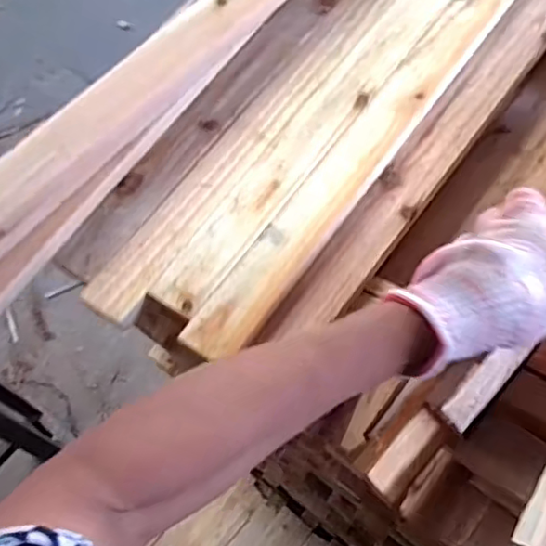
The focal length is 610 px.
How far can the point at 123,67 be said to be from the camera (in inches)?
18.74

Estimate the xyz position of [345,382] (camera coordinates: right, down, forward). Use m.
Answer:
(0.040, 0.060, 0.329)

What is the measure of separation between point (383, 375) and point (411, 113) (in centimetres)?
24.9

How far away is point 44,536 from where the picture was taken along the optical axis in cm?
25.4

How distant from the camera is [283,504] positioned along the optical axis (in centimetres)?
124.8

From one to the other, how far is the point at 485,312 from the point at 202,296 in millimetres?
201

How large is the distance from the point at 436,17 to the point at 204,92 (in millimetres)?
210

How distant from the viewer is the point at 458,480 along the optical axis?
409 mm

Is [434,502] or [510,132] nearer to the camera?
[434,502]

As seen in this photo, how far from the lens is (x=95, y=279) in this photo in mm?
457

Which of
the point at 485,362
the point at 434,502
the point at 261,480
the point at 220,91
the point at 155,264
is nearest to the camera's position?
the point at 485,362

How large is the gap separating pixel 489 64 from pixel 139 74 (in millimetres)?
288

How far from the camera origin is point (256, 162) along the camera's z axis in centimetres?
48.6

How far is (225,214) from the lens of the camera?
0.467m

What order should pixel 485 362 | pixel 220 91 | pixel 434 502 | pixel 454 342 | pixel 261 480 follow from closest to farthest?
pixel 454 342, pixel 485 362, pixel 434 502, pixel 220 91, pixel 261 480

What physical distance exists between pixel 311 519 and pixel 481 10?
1.019 meters

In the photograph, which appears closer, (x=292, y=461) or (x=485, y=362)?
(x=485, y=362)

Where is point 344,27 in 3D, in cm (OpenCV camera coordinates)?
(6.2, -21.1, 54.5)

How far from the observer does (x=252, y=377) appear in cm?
32.6

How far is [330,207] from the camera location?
46.7 centimetres

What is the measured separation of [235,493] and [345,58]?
3.224 ft

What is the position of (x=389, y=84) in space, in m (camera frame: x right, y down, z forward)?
(0.095, -0.152, 0.507)

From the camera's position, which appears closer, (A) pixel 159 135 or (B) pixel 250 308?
(B) pixel 250 308
